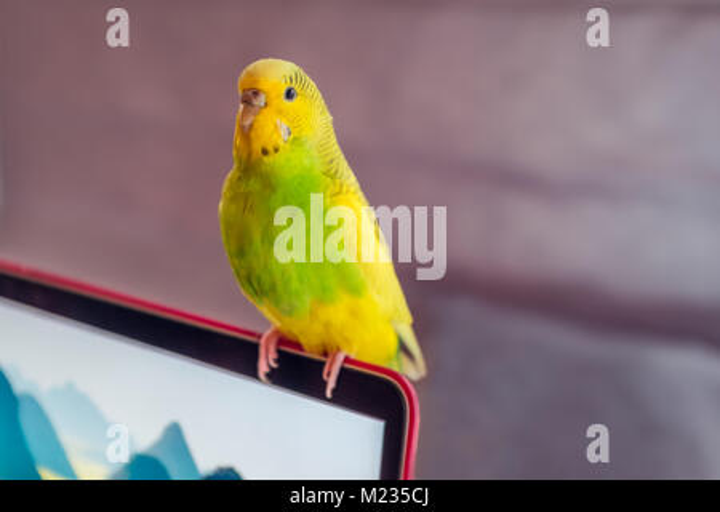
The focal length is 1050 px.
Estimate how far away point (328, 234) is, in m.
0.349
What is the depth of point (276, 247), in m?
0.348
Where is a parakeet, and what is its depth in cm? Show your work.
Location: (306, 287)
Edges: (248, 66), (354, 357)
Apparent span = sqrt((354 - 248)^2 + (357 - 66)^2) = 310 px
Actual span: about 10.5 cm
Depth = focal length * actual span / apparent span = 1050 * 10.5 / 310 = 35.6 cm
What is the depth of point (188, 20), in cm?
49.1
